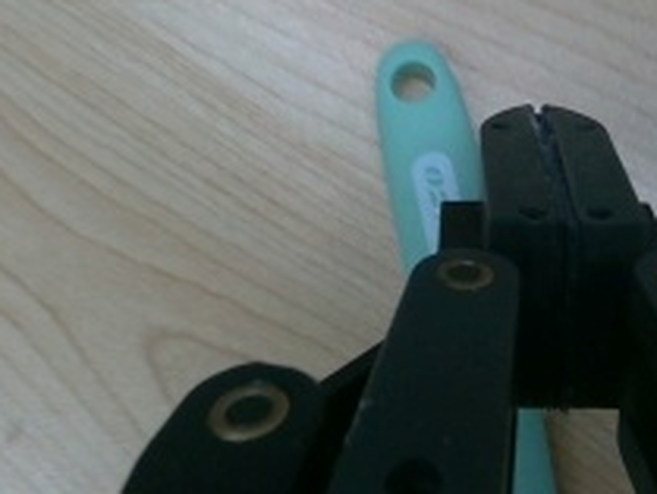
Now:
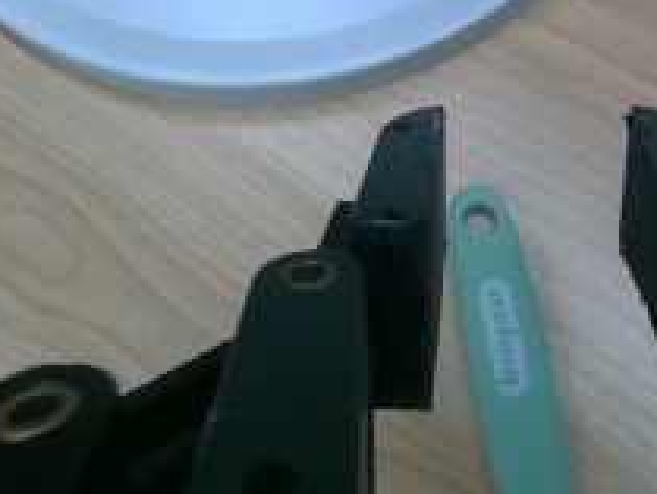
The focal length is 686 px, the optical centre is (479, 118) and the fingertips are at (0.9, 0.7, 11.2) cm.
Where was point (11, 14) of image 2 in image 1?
out of view
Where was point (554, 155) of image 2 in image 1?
[511, 1]
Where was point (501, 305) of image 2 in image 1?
[441, 185]
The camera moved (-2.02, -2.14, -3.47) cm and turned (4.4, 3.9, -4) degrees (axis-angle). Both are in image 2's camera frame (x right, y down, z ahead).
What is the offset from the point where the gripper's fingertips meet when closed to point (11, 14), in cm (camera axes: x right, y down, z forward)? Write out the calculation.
In image 1: out of view, so can't triangulate
Estimated depth ≈ 16.7 cm
Right of the camera = (x − centre x) × depth ÷ focal length = (11 − 479) × 16.7 ÷ 686 = -11.4 cm
Down from the camera = (y − centre y) × depth ÷ focal length = (14 − 118) × 16.7 ÷ 686 = -2.5 cm
From the fingertips = (right, down, depth) − fingertips = (-11.4, -2.5, 16.7) − (0.9, 0.7, 11.2) = (-12.3, -3.2, 5.5) cm
Would closing now pinch that exact spot? no
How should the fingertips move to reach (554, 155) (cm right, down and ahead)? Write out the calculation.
In image 1: (511, 1)
Lens distortion: small
Corrected for the turn = (511, 1) rotated by (-4.4, -3.9, 4) degrees = (470, 56)
Disparity in y = 56 − 155 = -99 px
Pixels from centre = 56 − 118 = -62 px
Depth = (focal length × move down − pixels from centre × move ahead) ÷ disparity = (686 × (-2.14) − (-62) × (-3.47)) ÷ (-99) = (-1468.04 − 215.14) ÷ (-99) = -1683.18 ÷ (-99) = 17.0 cm
Right of the camera = (x − centre x) × depth ÷ focal length = (554 − 479) × 17.0 ÷ 686 = 1.9 cm
Down from the camera = (y − centre y) × depth ÷ focal length = (155 − 118) × 17.0 ÷ 686 = 0.9 cm
From the fingertips = (right, down, depth) − fingertips = (1.9, 0.9, 17.0) − (0.9, 0.7, 11.2) = (1.0, 0.2, 5.8) cm
Would closing now pinch that exact spot? no
